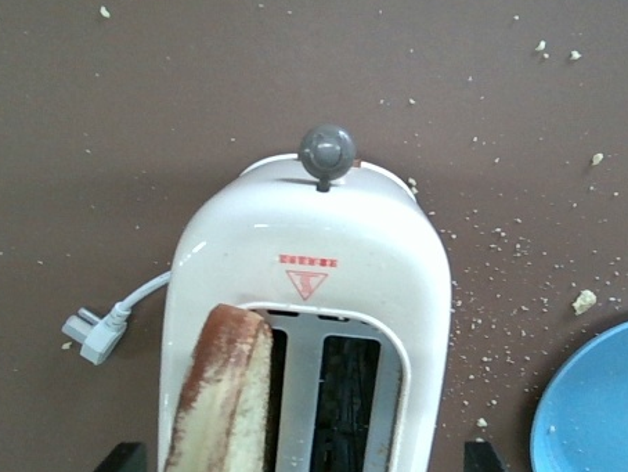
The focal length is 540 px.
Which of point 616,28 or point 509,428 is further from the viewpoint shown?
point 509,428

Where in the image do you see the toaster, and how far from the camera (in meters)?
[309, 259], 0.221 meters

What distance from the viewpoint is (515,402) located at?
0.406m

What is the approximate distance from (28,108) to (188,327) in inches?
9.31

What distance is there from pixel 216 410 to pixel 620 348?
341mm

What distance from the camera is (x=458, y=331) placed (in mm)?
395

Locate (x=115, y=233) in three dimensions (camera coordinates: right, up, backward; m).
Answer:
(-0.142, 0.002, -0.390)

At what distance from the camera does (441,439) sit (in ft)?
1.365

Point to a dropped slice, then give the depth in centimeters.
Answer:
(216, 446), 15.1 centimeters

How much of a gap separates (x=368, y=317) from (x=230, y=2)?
0.783 ft

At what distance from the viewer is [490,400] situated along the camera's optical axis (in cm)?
40.6

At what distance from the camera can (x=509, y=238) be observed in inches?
14.88

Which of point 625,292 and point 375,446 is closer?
point 375,446

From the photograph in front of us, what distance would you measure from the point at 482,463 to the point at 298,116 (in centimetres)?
27.9

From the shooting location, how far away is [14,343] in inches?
16.27

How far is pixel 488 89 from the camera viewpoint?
357 mm

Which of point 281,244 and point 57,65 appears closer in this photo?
point 281,244

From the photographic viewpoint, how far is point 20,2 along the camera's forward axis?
14.20 inches

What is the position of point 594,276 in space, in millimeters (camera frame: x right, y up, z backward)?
(205, -29, -380)
